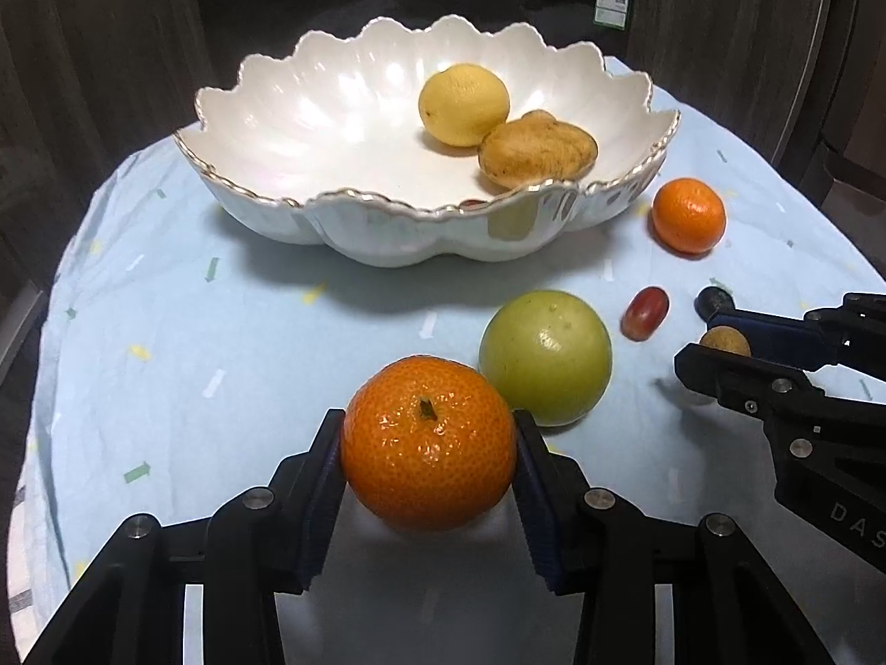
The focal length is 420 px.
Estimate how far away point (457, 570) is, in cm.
11.5
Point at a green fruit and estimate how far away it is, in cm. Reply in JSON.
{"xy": [546, 356], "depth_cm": 12.2}
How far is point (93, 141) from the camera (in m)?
0.34
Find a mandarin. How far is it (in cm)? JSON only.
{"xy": [428, 442], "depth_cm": 9.0}
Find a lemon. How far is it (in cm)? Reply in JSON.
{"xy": [464, 104], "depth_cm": 22.4}
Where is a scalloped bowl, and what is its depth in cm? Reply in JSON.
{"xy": [310, 218], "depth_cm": 13.8}
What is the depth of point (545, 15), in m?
0.41
